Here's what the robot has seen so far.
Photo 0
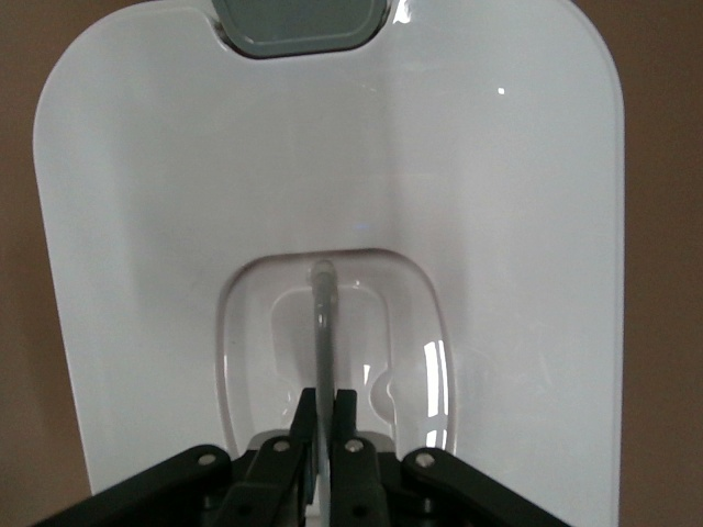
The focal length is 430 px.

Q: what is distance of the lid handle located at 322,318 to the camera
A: Roughly 16.5 centimeters.
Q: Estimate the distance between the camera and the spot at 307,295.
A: It's roughly 16.8 centimeters from the lens.
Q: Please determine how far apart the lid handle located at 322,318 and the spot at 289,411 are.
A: It comes to 4.6 centimeters.
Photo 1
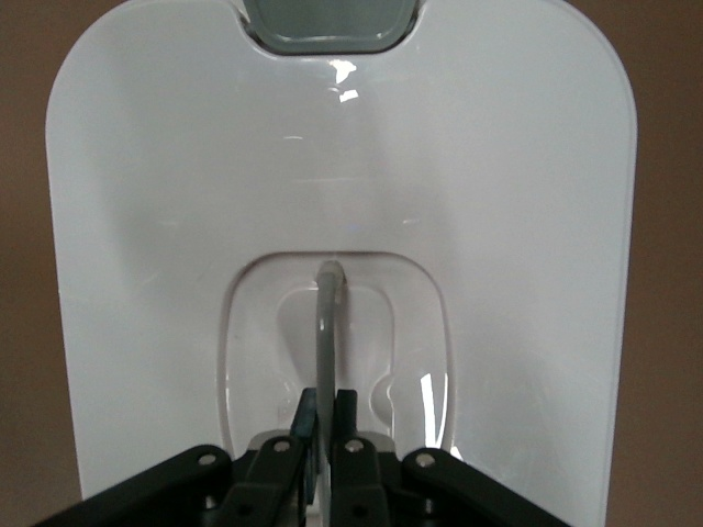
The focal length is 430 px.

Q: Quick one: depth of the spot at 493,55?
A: Close to 14.5 centimeters.
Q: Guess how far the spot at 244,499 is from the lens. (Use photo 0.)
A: The camera is 8.9 centimeters from the spot at 244,499.
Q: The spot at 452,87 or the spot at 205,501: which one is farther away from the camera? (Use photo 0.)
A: The spot at 452,87, it's more distant.
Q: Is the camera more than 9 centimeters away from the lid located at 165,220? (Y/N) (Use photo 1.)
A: Y
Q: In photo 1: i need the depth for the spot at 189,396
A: About 17.3 centimeters.
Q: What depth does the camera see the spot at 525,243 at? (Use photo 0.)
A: The camera is 15.7 centimeters from the spot at 525,243.
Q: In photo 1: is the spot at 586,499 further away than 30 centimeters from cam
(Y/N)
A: N
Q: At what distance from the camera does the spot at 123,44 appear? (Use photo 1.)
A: The depth is 15.1 centimeters.
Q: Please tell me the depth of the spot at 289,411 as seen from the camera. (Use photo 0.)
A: Estimated at 18.0 centimeters.
